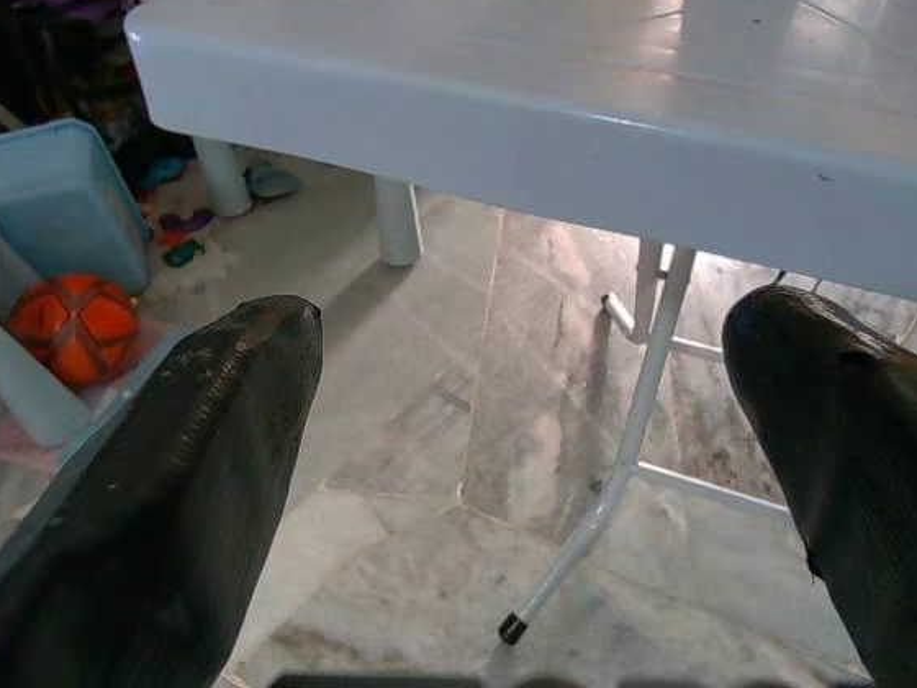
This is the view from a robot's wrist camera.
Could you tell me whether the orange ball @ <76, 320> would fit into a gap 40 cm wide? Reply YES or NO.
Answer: YES
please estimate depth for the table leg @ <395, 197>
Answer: 122.3 cm
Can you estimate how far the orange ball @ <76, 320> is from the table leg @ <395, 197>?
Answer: 54.8 cm
